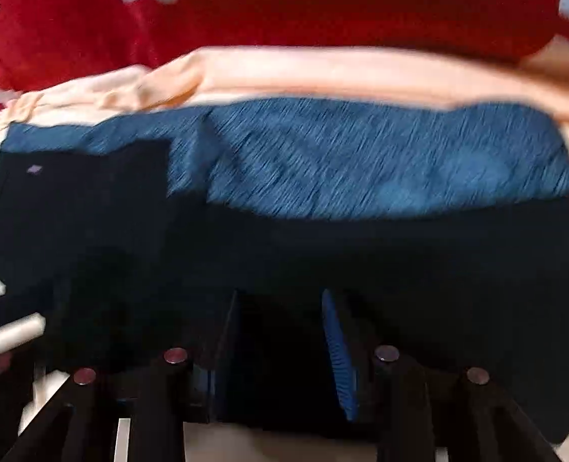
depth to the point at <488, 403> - 5.6 centimetres
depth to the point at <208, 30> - 20.4 centimetres
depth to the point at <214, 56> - 22.3 centimetres
